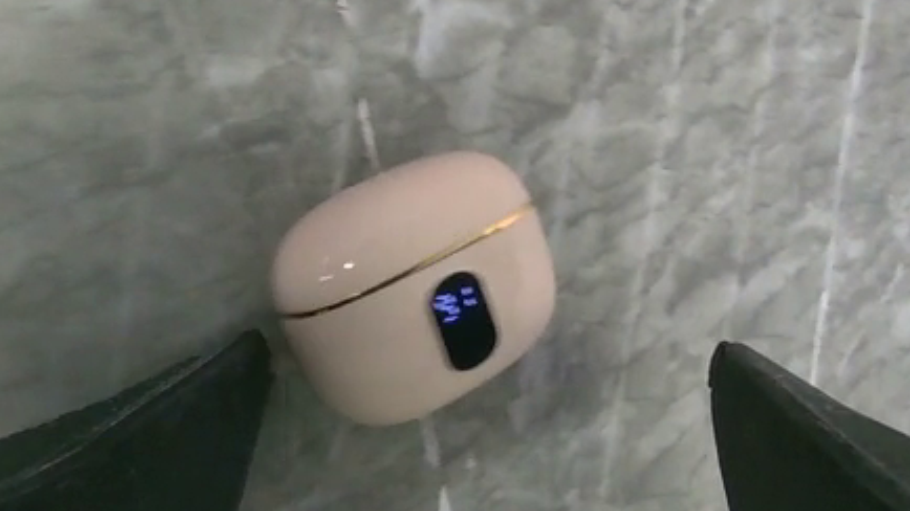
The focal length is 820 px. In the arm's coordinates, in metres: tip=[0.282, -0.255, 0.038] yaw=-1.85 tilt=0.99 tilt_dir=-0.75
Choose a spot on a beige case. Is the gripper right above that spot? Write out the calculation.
Beige case: at (359, 269)
Spot straight below the gripper: (474, 353)
Error right in the image ≈ -0.022 m
Error up in the image ≈ 0.016 m
Image right, in the arm's axes = (cos(yaw), sin(yaw)) = (cos(-1.85), sin(-1.85)) = (-0.276, -0.961)
Image up, in the arm's axes = (-sin(yaw), cos(yaw)) = (0.961, -0.276)
Move = error right · image right + error up · image up = -0.022 · (-0.276, -0.961) + 0.016 · (0.961, -0.276) = (0.021, 0.017) m
Goal = tip + move = (0.282, -0.255) + (0.021, 0.017) = (0.303, -0.238) m
Distance to move = √(0.021² + 0.017²) = 0.027 m
Lined up (within 0.02 m)? 0.027 ≥ 0.02, so no
